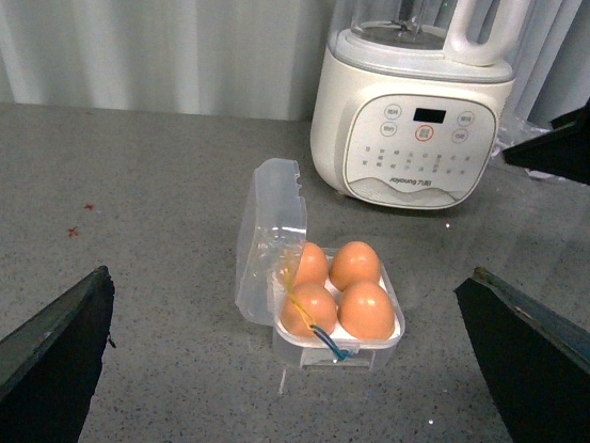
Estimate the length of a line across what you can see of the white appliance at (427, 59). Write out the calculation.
True size ≈ 19.4 cm
Opposite edges: (329, 39), (513, 77)
Size in pixels = sqrt((513 - 329)^2 + (77 - 39)^2) = 188 px
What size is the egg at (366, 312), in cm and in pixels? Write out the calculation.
True size ≈ 4.2 cm
Opposite edges: (366, 281), (366, 338)
Size in pixels = 338 - 281 = 57 px
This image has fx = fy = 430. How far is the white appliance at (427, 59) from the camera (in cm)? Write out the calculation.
Distance = focal length * true size / size in pixels = 430 * 19.4 / 188 = 44.4 cm
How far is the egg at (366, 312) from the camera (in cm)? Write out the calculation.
Distance = focal length * true size / size in pixels = 430 * 4.2 / 57 = 31.7 cm
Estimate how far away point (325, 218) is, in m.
0.502
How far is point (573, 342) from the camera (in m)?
0.072
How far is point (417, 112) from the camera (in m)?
0.426
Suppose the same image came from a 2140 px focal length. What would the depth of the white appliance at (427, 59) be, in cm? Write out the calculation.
Distance = focal length * true size / size in pixels = 2140 * 19.4 / 188 = 220.8 cm
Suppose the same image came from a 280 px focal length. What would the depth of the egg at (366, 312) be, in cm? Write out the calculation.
Distance = focal length * true size / size in pixels = 280 * 4.2 / 57 = 20.6 cm
